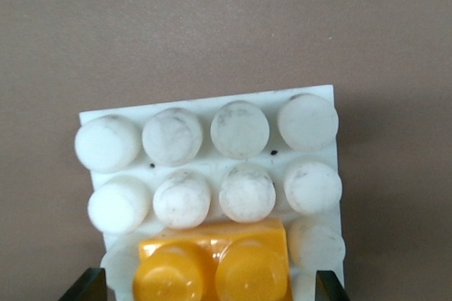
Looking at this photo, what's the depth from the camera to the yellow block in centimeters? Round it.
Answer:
15 cm
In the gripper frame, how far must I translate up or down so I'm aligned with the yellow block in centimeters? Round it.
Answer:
Up by 1 cm
